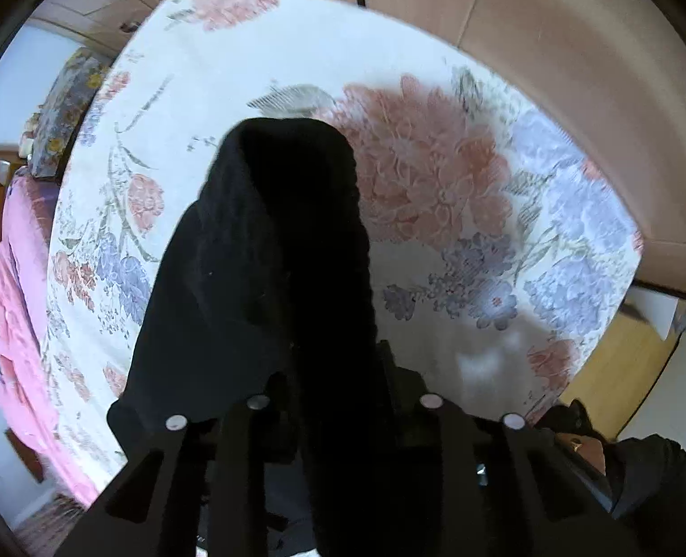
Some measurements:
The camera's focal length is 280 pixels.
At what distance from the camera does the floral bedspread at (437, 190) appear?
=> 6.0 inches
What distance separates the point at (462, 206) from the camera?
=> 6.0 inches
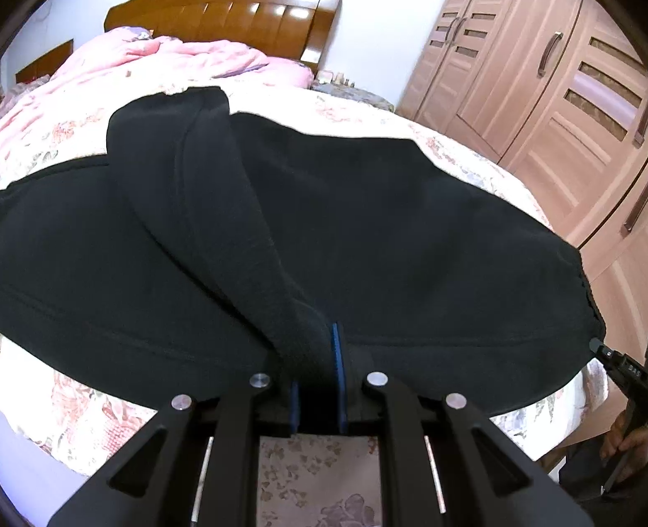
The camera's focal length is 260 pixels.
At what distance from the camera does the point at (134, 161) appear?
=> 6.4 inches
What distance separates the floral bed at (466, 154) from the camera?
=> 17.8 inches
